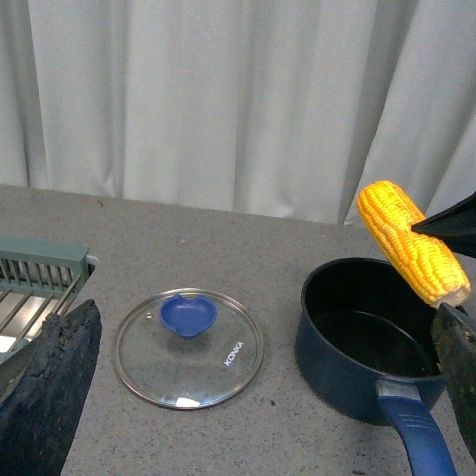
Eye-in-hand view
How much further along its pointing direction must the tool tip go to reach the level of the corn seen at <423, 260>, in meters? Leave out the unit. 0.173
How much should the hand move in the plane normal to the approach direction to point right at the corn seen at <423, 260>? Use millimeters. right: 138, then down: 94
